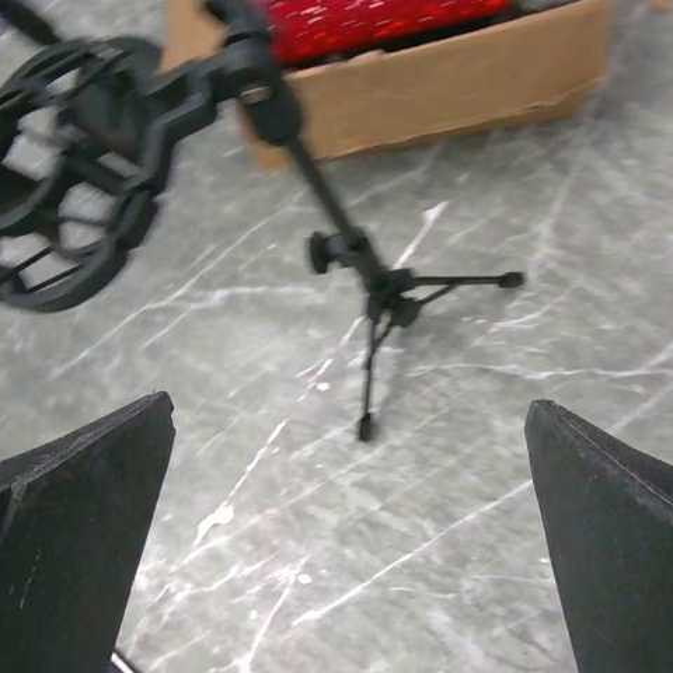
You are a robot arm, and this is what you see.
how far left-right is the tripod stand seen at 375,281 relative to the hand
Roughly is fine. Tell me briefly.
About 8 mm to the right, I think.
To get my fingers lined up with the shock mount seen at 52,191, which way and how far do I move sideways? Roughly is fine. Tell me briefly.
Best guess: 92 mm to the left.
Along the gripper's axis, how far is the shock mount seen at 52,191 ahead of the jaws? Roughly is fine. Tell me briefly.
Approximately 71 mm.
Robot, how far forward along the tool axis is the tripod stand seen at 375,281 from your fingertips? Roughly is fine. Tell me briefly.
180 mm ahead.
